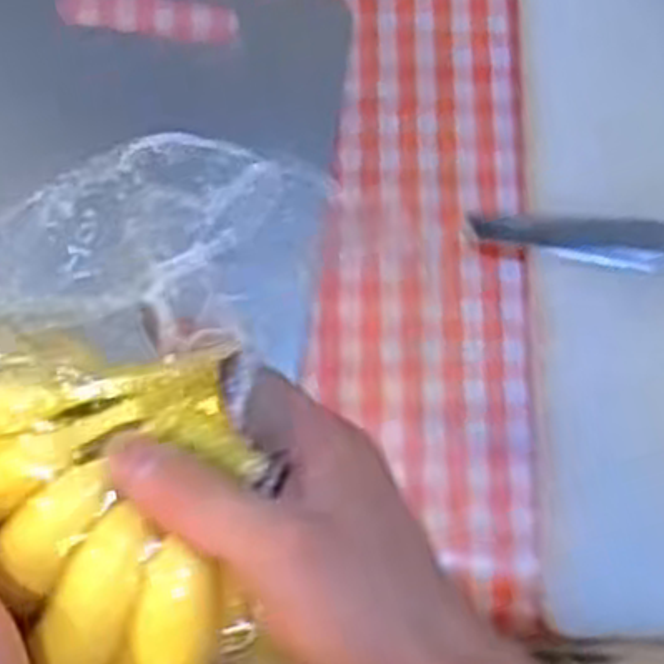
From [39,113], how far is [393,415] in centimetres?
26.6

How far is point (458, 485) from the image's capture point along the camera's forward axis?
65.3cm

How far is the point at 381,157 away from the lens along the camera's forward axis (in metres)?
0.71

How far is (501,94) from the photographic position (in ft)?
2.36

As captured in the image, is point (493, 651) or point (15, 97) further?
point (15, 97)

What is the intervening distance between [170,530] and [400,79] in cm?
40.3

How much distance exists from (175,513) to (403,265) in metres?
0.32

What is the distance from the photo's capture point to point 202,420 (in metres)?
0.41

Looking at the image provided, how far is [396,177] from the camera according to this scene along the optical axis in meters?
0.70

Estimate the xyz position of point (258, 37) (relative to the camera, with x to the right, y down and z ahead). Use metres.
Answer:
(-0.043, -0.173, 0.732)

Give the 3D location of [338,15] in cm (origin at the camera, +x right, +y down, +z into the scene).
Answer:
(0.4, -18.7, 73.7)

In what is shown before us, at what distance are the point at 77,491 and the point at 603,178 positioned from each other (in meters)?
0.45

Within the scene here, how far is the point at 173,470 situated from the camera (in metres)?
0.39

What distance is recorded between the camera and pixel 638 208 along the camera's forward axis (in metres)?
0.75

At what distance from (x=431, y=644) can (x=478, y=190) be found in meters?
0.37

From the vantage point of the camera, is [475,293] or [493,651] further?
[475,293]

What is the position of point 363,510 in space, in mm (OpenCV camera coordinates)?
(10, 54, 391)

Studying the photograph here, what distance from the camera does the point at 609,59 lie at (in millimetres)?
730

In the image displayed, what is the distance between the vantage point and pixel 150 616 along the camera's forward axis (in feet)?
1.29

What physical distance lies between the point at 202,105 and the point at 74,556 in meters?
0.37
